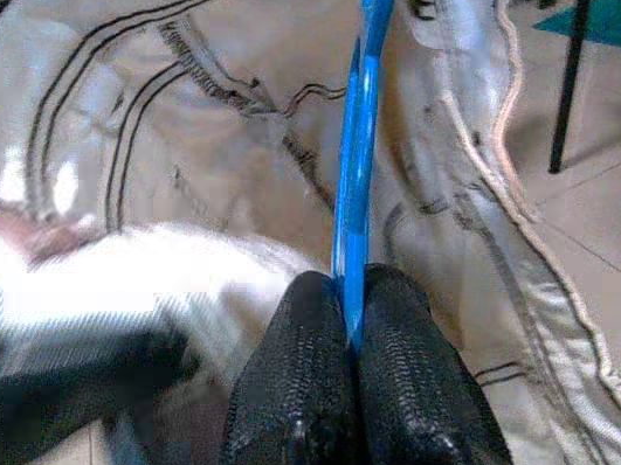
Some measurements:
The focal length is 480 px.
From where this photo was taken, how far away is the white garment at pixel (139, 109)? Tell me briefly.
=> The white garment at pixel (139, 109) sits 172 mm from the camera.
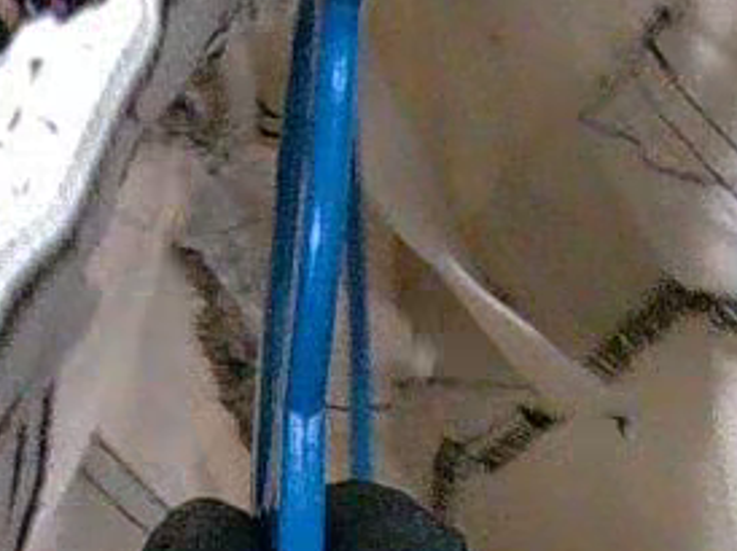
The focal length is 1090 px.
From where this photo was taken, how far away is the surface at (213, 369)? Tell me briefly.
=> The surface at (213, 369) sits 133 mm from the camera.
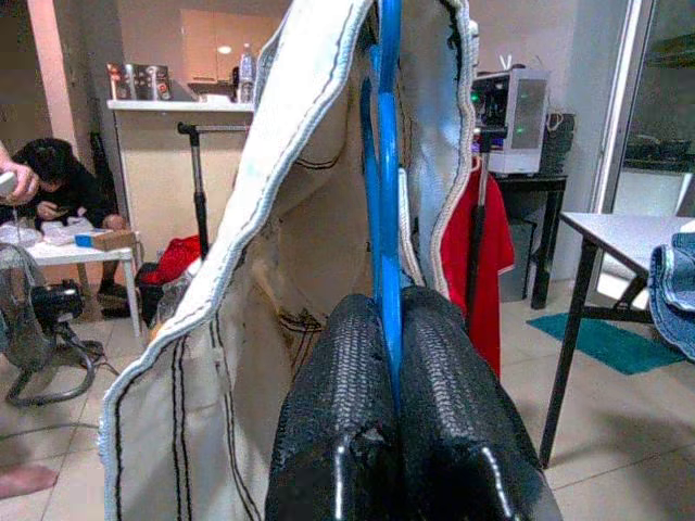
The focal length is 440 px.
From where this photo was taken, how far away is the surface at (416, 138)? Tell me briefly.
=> The surface at (416, 138) sits 122 mm from the camera.
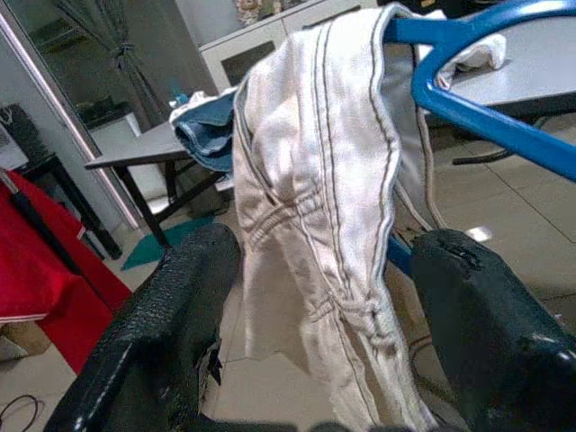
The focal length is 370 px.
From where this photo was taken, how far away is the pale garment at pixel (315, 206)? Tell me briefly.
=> The pale garment at pixel (315, 206) sits 140 mm from the camera.
